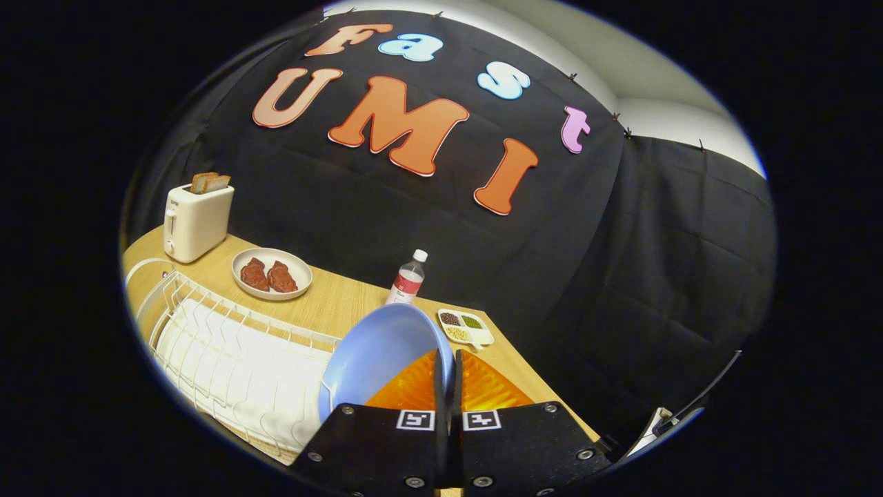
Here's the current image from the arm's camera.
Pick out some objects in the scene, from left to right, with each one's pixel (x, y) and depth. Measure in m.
- brown meat piece: [279, 279]; 0.399 m
- white divided plate: [299, 270]; 0.484 m
- clear plastic bottle: [410, 276]; 0.472 m
- orange letter: [428, 125]; 0.563 m
- white divided plate: [483, 336]; 0.557 m
- orange letter: [496, 195]; 0.700 m
- pink letter: [575, 123]; 0.672 m

